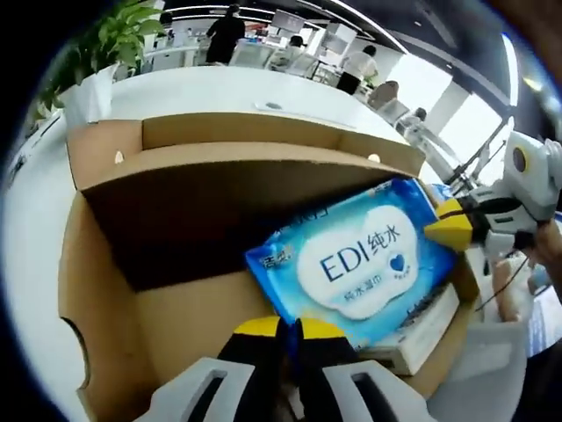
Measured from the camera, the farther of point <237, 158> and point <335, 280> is point <335, 280>.
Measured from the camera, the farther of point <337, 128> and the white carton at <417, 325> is point <337, 128>.
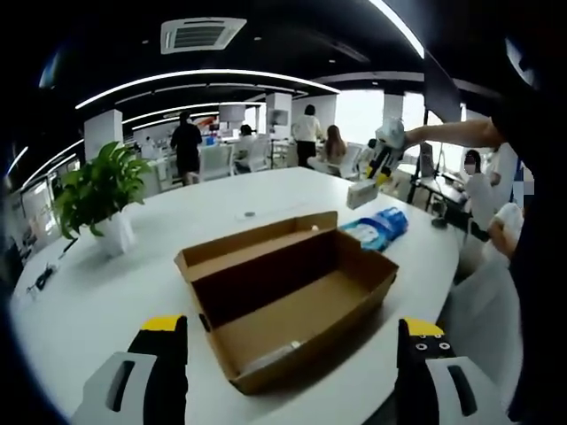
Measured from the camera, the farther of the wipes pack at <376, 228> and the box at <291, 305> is the wipes pack.
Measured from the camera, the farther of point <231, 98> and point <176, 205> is point <231, 98>.
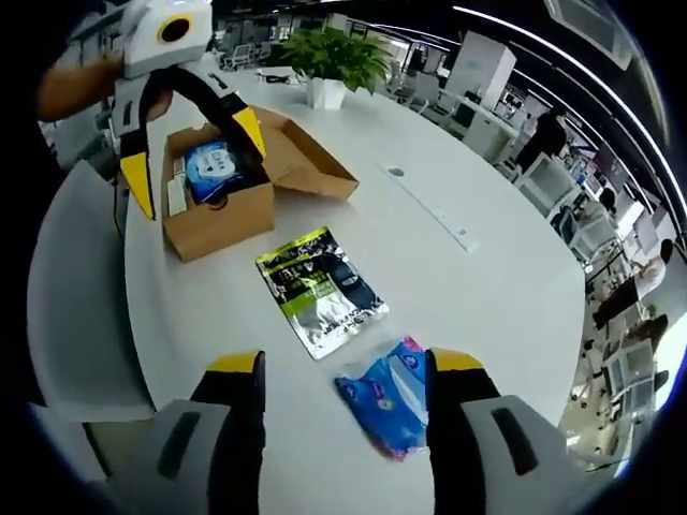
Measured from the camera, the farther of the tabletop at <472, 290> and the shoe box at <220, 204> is the tabletop.
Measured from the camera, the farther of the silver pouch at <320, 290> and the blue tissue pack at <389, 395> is the silver pouch.
